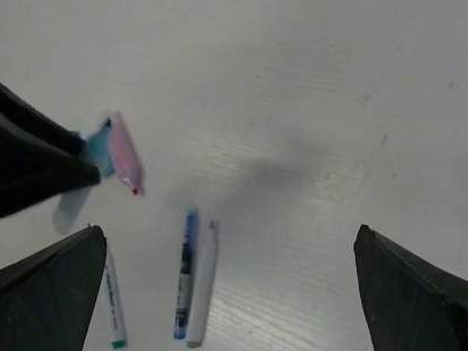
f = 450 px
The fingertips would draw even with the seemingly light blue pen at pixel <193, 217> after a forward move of 0.161 m.
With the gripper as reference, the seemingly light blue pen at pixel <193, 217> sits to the left.
